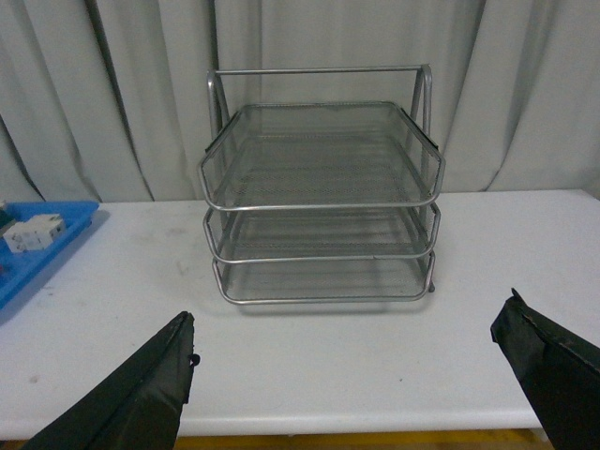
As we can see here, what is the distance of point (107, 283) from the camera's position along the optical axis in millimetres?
531

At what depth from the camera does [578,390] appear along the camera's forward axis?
0.074m

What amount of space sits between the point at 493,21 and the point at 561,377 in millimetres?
634

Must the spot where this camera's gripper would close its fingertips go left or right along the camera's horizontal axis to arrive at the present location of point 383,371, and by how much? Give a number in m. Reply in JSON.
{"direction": "right", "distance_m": 0.081}

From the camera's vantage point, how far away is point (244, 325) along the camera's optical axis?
45.4 centimetres

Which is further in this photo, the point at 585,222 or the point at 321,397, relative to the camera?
the point at 585,222

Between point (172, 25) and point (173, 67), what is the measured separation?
0.196 ft

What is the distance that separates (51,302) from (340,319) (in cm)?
38.9

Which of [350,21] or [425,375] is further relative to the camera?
[350,21]

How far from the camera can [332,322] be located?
0.455 metres

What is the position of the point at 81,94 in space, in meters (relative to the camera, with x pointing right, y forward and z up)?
(-0.359, 0.605, 0.222)

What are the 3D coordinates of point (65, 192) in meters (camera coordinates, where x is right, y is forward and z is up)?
(-0.455, 0.716, 0.071)

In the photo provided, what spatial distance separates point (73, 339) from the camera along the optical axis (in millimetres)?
446

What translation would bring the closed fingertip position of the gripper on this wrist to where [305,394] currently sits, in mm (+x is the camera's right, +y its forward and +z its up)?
(-3, 273, -143)

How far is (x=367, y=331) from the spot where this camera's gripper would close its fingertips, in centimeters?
36.3

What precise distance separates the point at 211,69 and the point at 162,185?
0.239 meters

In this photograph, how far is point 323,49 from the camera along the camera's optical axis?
0.582 meters

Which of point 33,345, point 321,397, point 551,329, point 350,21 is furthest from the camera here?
point 350,21

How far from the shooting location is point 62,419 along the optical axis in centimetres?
6.5

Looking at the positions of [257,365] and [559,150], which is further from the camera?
[559,150]

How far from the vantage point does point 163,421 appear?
82 mm

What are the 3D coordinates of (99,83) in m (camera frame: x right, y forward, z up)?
(-0.326, 0.602, 0.237)

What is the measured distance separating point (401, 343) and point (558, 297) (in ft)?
0.766

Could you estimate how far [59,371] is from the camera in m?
0.407

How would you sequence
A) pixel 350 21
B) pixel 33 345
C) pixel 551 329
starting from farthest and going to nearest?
pixel 350 21 → pixel 33 345 → pixel 551 329

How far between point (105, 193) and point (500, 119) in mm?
735

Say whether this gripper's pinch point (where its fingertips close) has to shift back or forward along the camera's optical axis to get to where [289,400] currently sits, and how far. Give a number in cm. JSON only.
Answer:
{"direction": "forward", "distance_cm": 26.7}
